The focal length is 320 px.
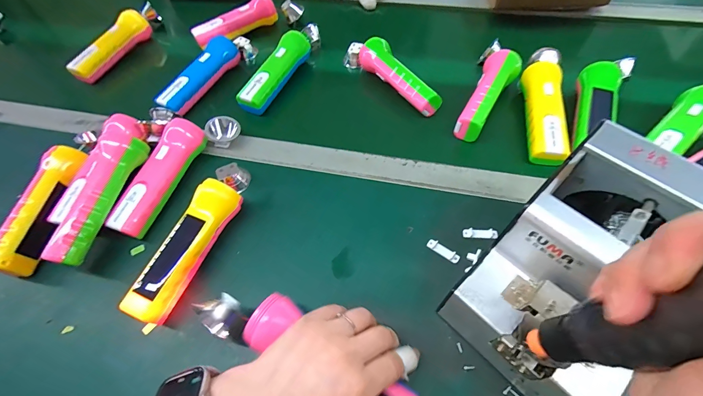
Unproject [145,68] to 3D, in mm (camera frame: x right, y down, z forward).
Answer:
(-392, -247, 606)

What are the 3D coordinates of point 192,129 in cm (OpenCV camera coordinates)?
(-20.6, -8.8, 41.1)

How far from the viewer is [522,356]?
0.240 metres

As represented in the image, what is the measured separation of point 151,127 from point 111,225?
5.18 inches

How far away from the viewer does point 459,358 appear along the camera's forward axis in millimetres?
301

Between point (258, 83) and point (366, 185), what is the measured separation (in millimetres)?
229

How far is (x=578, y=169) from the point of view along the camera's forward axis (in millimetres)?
259

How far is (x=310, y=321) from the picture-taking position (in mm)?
254

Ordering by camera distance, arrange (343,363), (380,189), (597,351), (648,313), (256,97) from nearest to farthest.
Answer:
1. (648,313)
2. (597,351)
3. (343,363)
4. (380,189)
5. (256,97)

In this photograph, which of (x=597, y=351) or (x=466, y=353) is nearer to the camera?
(x=597, y=351)

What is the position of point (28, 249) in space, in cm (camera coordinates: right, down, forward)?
(-36.6, 5.8, 36.0)

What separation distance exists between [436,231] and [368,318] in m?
0.144

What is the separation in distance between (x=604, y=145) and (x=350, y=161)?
0.267m

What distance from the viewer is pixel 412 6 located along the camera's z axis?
0.612 m

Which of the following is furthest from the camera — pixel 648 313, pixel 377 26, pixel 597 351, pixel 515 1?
pixel 377 26

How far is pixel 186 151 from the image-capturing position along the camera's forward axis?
0.410m

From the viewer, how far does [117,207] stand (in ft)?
1.196

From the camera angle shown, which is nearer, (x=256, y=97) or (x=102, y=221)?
(x=102, y=221)

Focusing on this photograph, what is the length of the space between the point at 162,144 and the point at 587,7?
0.732 metres

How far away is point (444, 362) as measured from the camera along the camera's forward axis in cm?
30.0

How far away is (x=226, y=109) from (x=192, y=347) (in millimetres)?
367

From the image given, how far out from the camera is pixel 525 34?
0.623 meters
